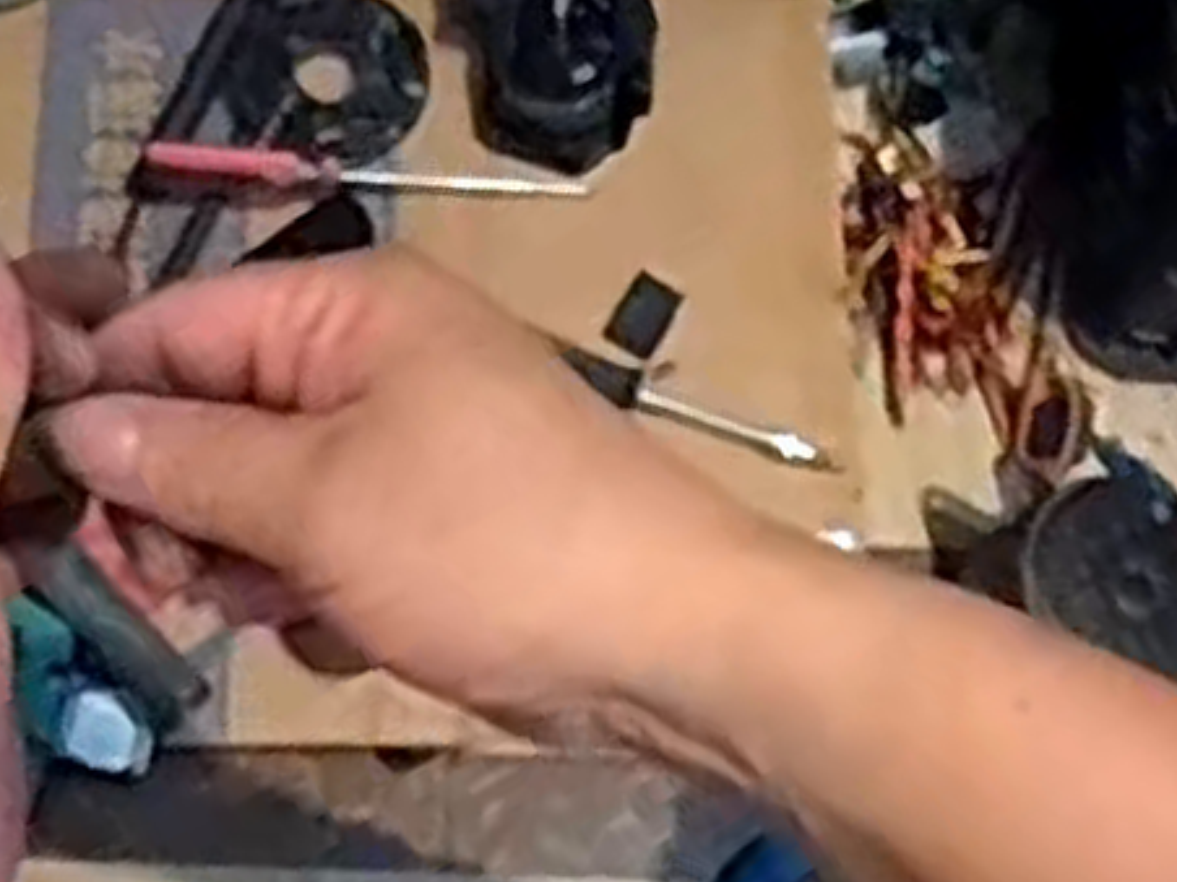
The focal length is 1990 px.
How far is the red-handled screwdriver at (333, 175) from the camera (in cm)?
89.0
